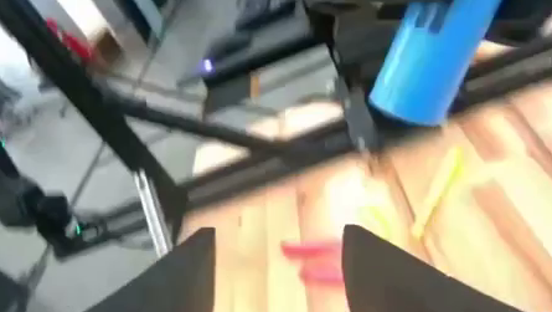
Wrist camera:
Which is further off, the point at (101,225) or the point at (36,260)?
the point at (36,260)
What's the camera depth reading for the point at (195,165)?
753 mm
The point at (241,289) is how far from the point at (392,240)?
191 mm
